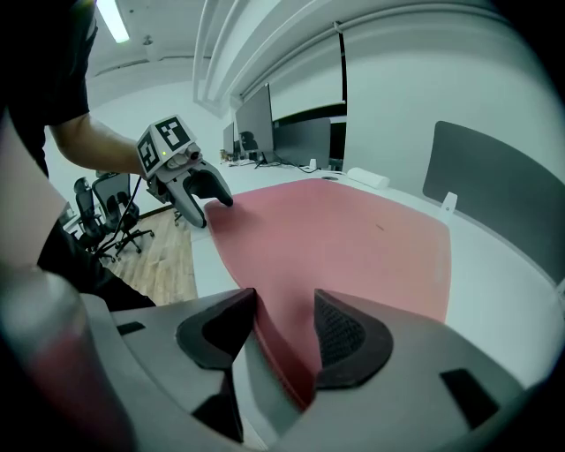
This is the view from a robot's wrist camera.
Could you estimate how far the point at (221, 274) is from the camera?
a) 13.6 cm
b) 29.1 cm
a

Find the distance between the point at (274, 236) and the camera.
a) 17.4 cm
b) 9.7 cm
a

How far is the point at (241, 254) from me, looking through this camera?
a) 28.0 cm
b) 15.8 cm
b

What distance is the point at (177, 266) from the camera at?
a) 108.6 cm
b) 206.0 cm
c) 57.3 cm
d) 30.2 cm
a

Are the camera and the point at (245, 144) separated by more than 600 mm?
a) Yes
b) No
a

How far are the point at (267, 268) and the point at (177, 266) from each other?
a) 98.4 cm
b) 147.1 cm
b

